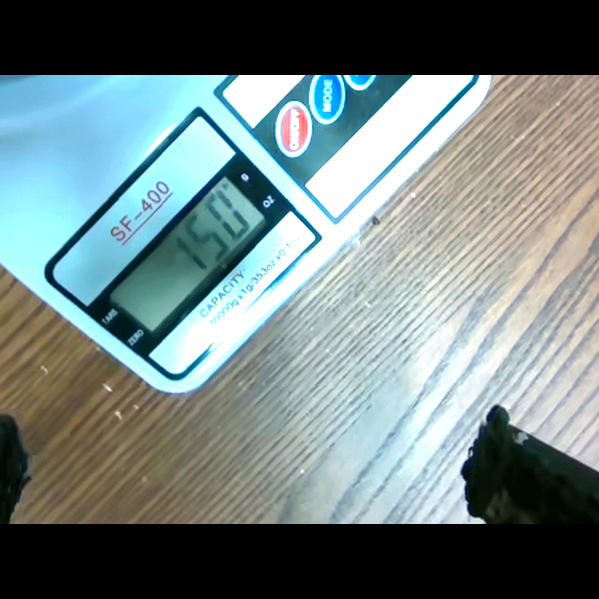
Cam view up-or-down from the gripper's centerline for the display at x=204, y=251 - up
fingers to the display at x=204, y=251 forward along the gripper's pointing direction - 6.5 cm
